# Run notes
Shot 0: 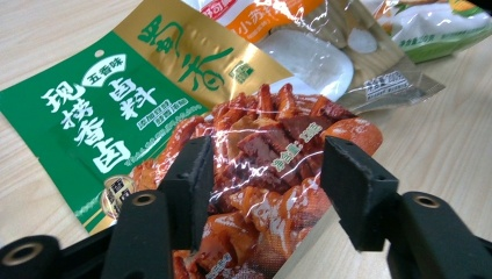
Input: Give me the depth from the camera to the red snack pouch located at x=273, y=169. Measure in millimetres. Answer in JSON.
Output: {"estimate_mm": 143}
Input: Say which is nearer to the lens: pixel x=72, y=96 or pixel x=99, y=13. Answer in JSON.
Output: {"estimate": "pixel x=72, y=96"}
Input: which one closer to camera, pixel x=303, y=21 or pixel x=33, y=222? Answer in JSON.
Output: {"estimate": "pixel x=33, y=222"}
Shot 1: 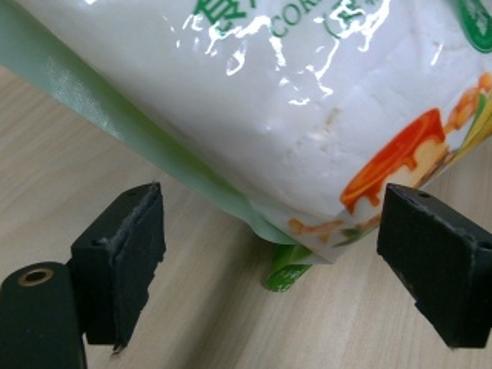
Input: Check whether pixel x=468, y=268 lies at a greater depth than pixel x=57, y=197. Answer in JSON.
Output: {"estimate": false}
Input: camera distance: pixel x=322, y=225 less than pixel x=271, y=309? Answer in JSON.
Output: {"estimate": true}
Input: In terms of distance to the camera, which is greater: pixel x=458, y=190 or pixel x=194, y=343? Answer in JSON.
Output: {"estimate": "pixel x=458, y=190"}
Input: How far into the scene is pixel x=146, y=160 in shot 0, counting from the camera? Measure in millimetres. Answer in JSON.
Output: {"estimate_mm": 156}
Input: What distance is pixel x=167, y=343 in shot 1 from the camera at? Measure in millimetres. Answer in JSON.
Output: {"estimate_mm": 130}
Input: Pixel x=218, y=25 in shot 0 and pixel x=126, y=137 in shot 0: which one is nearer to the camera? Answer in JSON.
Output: {"estimate": "pixel x=126, y=137 in shot 0"}
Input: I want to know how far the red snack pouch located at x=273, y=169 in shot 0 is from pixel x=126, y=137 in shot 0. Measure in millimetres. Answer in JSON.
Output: {"estimate_mm": 99}
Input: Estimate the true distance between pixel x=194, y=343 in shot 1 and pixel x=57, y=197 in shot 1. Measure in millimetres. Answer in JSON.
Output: {"estimate_mm": 90}
